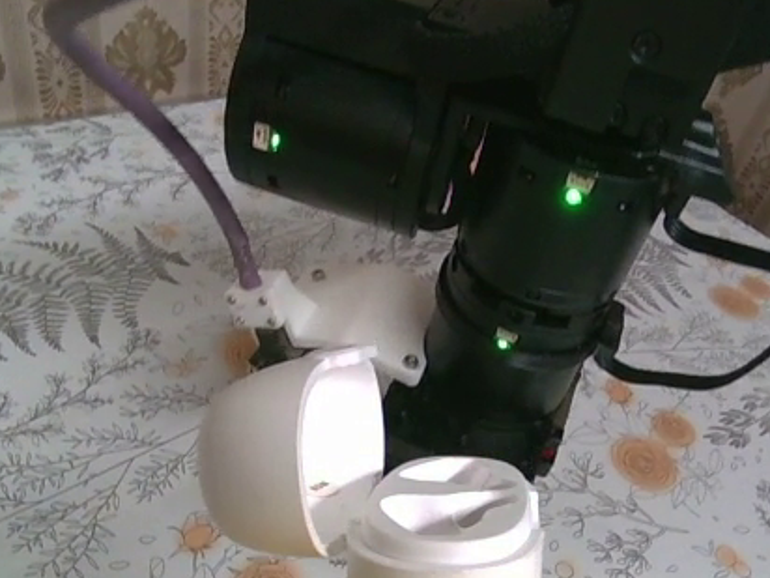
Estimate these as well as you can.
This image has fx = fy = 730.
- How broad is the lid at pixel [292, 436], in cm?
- 2.1 centimeters.
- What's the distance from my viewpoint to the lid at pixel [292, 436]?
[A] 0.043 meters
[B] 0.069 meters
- B
